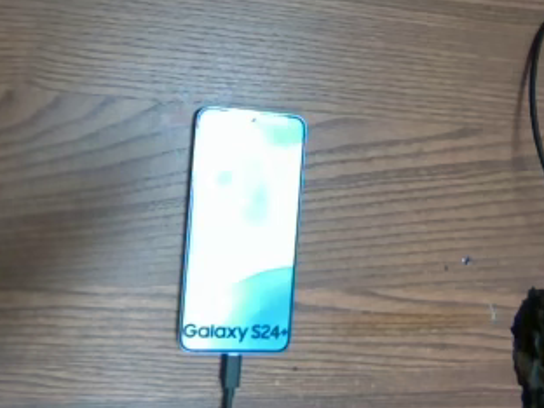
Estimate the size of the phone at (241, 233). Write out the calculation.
Actual span ≈ 15.7 cm
Edge pixels: (233, 351), (251, 111)
Span in the image = √((251 − 233)² + (351 − 111)²) = 241 px
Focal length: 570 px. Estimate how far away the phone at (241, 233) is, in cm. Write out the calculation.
Depth = focal length × actual span ÷ span in the image = 570 × 15.7 ÷ 241 = 37.1 cm
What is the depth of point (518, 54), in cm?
43.4
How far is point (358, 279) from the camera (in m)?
0.40
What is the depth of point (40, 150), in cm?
35.5
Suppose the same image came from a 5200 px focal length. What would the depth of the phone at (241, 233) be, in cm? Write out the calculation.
Depth = focal length × actual span ÷ span in the image = 5200 × 15.7 ÷ 241 = 338.8 cm
